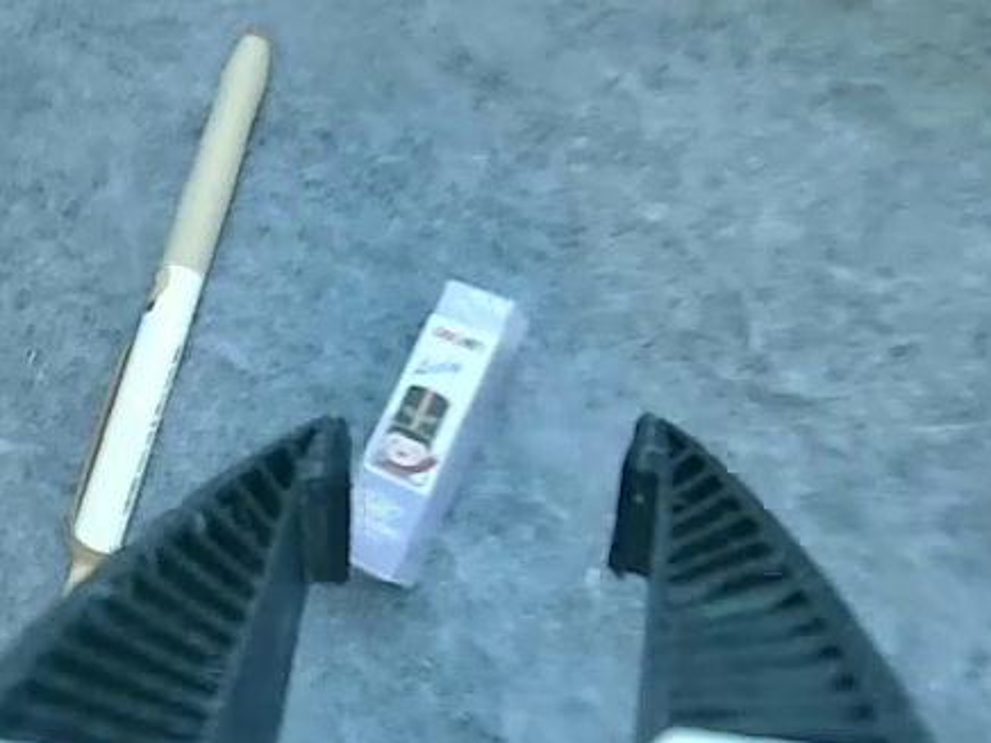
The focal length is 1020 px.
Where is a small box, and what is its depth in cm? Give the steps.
Pixel: (437, 414)
Endpoints: (364, 571), (495, 296)
Span in pixels = sqrt((495 - 364)**2 + (571 - 296)**2) = 305 px
Actual span ~ 6.0 cm
Depth = focal length * actual span / span in pixels = 1020 * 6.0 / 305 = 20.1 cm
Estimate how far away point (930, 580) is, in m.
0.18
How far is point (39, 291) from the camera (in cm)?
25.7
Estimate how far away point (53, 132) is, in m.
0.28
